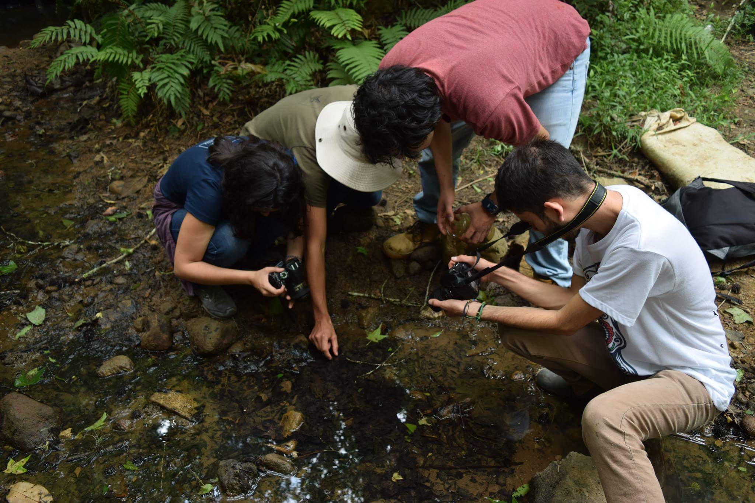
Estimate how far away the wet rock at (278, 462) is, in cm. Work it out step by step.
Edge pixels: (261, 457), (295, 469)
Real span ≈ 18.4 cm
Span in pixels = sqrt((295 - 261)^2 + (469 - 457)^2) = 36 px
Focal length ≈ 510 px
Distance from the camera = focal length * real span / span in pixels = 510 * 18.4 / 36 = 260.7 cm
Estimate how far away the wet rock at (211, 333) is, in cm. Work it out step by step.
Edge pixels: (186, 330), (238, 330)
Real span ≈ 33.1 cm
Span in pixels = 238 - 186 = 52 px
Distance from the camera = focal length * real span / span in pixels = 510 * 33.1 / 52 = 324.6 cm
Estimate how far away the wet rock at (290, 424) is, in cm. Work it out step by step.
Edge pixels: (288, 409), (288, 436)
Real span ≈ 15.4 cm
Span in pixels = 436 - 409 = 27 px
Distance from the camera = focal length * real span / span in pixels = 510 * 15.4 / 27 = 290.9 cm
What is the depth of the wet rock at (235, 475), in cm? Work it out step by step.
Edge pixels: (217, 476), (258, 476)
Real span ≈ 20.5 cm
Span in pixels = 258 - 217 = 41 px
Distance from the camera = focal length * real span / span in pixels = 510 * 20.5 / 41 = 255.0 cm
